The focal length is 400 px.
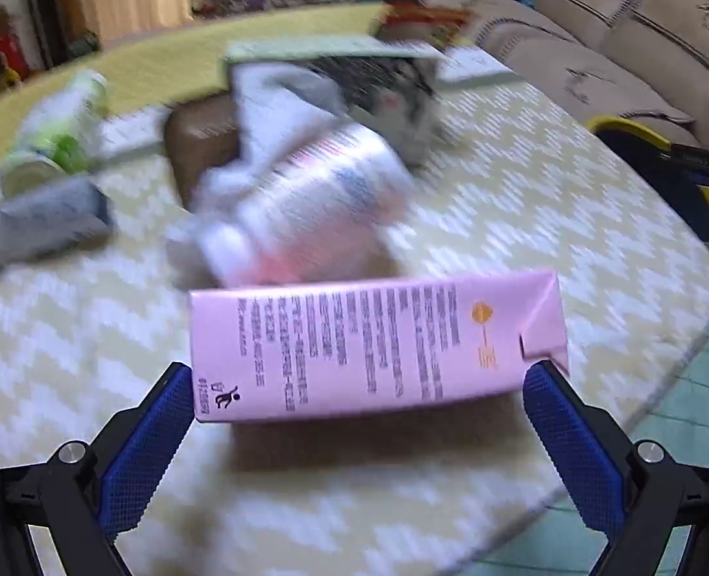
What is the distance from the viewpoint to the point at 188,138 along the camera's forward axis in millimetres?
156

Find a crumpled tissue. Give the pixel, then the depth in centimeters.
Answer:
[270, 104], 15.4 centimeters

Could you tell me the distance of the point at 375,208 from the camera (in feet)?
0.50

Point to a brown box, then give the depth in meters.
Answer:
[202,137], 0.154 meters

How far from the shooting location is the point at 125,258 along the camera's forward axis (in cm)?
18.7

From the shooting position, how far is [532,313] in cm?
11.9

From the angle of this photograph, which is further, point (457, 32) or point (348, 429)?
point (457, 32)

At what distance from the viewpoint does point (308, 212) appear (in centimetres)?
14.6

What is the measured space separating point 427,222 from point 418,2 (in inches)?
88.24

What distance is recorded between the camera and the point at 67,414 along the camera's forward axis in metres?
0.14

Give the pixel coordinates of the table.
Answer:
(37, 415)

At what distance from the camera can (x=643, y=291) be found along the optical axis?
202 millimetres

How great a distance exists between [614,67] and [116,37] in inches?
114.16

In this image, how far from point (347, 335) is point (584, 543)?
0.14 meters

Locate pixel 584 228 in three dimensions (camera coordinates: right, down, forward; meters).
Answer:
(0.151, -0.037, 0.228)

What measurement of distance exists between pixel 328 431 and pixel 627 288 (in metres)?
0.19

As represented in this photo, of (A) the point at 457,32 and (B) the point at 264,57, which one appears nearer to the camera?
(B) the point at 264,57

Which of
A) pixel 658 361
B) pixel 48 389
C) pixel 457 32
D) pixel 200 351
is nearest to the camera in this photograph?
pixel 200 351

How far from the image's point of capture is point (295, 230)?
0.14m

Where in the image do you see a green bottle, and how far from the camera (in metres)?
[56,130], 0.170 metres

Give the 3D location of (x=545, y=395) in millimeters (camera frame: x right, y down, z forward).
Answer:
(51, 30, 96)

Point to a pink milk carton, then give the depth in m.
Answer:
(380, 344), 0.112 m

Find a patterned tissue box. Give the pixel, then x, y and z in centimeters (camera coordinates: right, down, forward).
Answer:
(361, 72), at (0.4, -11.4, 18.9)
